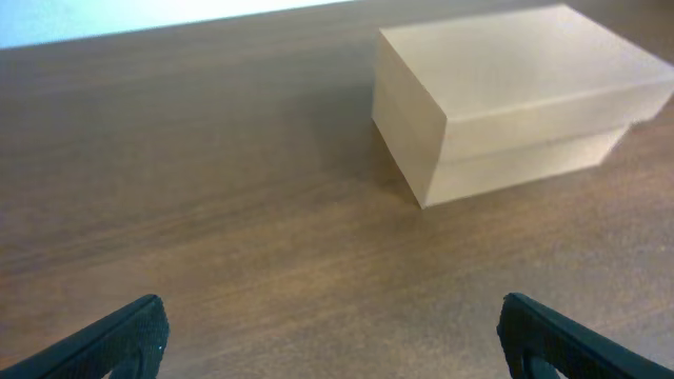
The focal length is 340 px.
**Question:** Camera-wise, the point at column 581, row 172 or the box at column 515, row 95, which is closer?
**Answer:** the box at column 515, row 95

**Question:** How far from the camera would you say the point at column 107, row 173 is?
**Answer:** 33.5 centimeters

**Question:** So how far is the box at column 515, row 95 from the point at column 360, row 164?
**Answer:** 14.9 centimeters

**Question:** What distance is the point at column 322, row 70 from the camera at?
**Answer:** 45.2 centimeters

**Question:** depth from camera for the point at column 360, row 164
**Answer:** 33.9 centimeters

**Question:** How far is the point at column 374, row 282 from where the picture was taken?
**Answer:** 26.0 centimeters

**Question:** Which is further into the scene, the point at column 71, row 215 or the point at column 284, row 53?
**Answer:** the point at column 284, row 53

